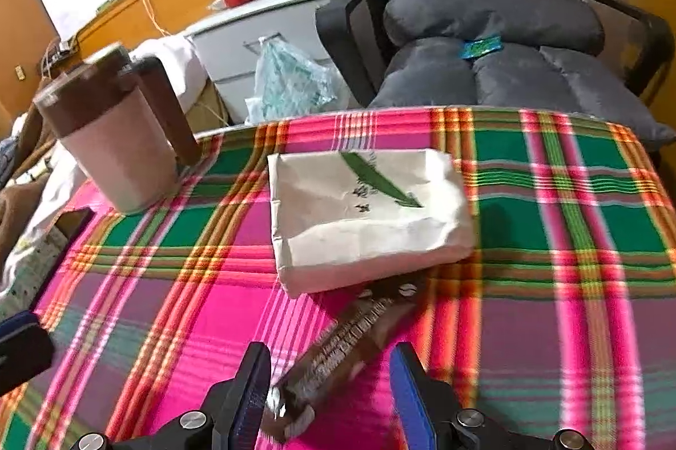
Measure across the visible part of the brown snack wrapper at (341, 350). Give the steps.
True span ≈ 2.2 cm
Endpoints: (323, 333), (362, 370)
Apparent span = √((362 - 323)² + (370 - 333)²) = 54 px
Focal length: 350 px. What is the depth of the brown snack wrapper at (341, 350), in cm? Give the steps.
Distance from the camera = focal length · true span / apparent span = 350 · 2.2 / 54 = 14.3 cm
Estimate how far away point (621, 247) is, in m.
0.136
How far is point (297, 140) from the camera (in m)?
0.272
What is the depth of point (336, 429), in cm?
12.8
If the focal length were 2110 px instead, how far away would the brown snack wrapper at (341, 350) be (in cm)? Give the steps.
Distance from the camera = focal length · true span / apparent span = 2110 · 2.2 / 54 = 86.0 cm
